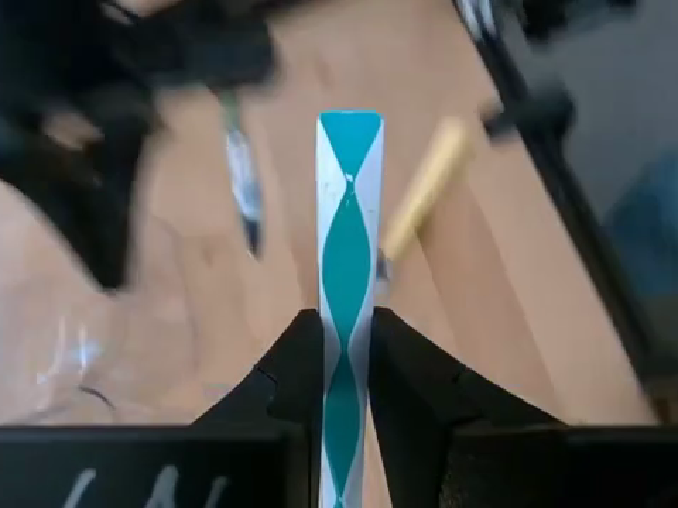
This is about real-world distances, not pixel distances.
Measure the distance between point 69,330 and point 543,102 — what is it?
43.4 cm

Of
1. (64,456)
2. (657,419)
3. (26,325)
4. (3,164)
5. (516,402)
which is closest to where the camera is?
(64,456)

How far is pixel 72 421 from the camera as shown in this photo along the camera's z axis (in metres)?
0.360

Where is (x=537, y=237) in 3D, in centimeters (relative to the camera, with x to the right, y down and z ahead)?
(13.3, -1.1, 32.1)

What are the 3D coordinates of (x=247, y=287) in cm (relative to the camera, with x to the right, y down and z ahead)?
(-7.4, 2.7, 36.3)

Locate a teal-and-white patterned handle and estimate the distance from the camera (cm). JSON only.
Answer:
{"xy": [349, 212], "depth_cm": 9.0}

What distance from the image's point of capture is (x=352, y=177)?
0.089 m

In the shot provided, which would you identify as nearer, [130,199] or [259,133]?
[130,199]

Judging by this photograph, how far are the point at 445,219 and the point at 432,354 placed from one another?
27.0 cm

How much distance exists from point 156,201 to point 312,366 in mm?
390

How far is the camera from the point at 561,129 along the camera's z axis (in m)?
0.341

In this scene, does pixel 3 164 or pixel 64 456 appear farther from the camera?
pixel 3 164

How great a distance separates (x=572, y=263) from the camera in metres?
0.310

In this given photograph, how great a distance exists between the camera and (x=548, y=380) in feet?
0.946

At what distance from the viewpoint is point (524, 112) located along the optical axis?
13.61 inches

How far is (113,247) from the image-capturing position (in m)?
0.193

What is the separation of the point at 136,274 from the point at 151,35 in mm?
267

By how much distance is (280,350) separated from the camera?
0.082 m
